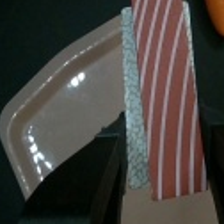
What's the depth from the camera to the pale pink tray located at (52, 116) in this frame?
11.2 in.

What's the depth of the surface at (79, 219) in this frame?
2.9 in.

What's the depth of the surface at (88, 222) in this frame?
2.9 in.

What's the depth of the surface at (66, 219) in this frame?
2.9 in.

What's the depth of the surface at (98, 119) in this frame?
11.0 in.

